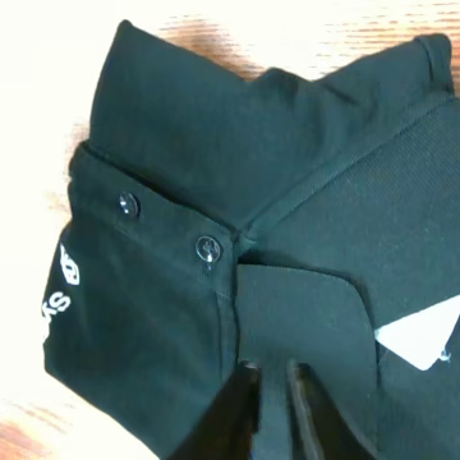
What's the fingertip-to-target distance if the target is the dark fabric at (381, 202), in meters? 0.09 m.
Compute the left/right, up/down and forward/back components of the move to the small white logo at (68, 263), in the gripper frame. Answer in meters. Go 0.11 m to the left, 0.04 m down and 0.13 m forward.
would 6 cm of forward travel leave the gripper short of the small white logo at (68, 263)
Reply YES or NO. YES
